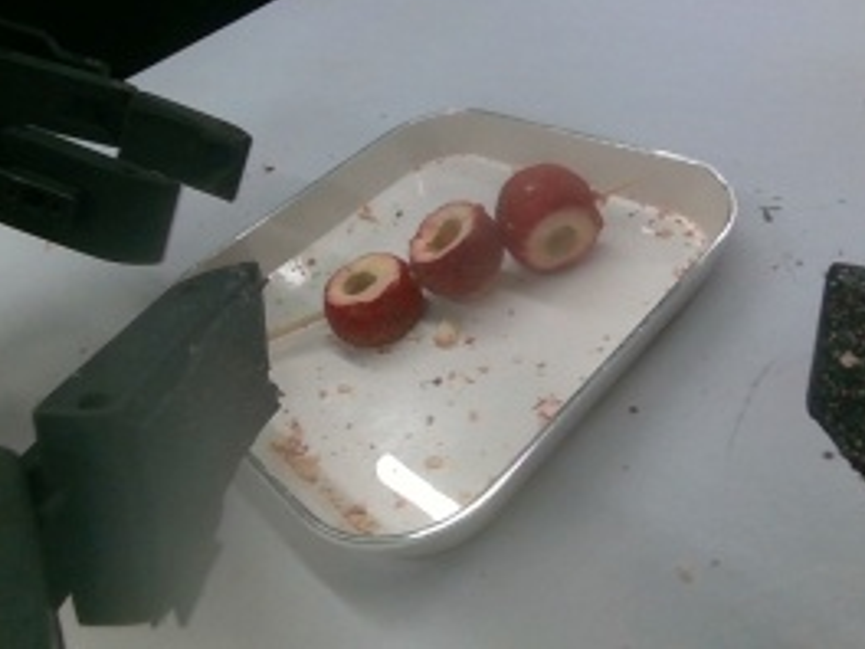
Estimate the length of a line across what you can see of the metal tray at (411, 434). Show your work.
Actual size: about 14.9 cm
Edges: (262, 474), (598, 138)
Apparent size = sqrt((598 - 262)^2 + (474 - 138)^2) = 475 px
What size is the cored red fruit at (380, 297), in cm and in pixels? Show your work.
Actual size: about 2.8 cm
Edges: (329, 323), (414, 281)
Apparent size = sqrt((414 - 329)^2 + (323 - 281)^2) = 95 px
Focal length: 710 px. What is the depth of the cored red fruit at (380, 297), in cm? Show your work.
Distance = focal length * actual size / apparent size = 710 * 2.8 / 95 = 20.9 cm
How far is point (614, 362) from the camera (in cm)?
16.7
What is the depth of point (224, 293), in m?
0.081
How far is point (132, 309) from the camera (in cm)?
27.4
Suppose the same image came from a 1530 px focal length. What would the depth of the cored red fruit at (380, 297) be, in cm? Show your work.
Distance = focal length * actual size / apparent size = 1530 * 2.8 / 95 = 45.1 cm
